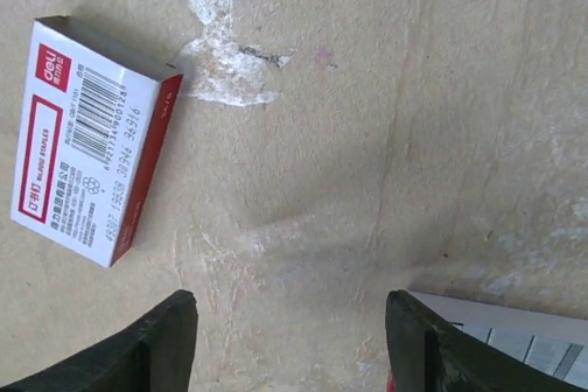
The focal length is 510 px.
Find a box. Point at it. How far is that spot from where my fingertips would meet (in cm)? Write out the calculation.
Where the fingertips would meet: at (291, 300), depth ≈ 15.0 cm
Box: at (99, 97), depth ≈ 13.8 cm
Forward = object depth - fingertip depth = 13.8 - 15.0 = -1.2 cm
Right of the fingertips ≈ -5.2 cm
Down from the fingertips ≈ -5.7 cm
Straight-line distance = √(forward² + right² + down²) = √((-1.2)² + (-5.2)² + (-5.7)²) = 7.8 cm
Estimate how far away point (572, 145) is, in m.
0.132
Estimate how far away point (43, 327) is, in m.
0.213
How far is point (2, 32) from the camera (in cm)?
15.2
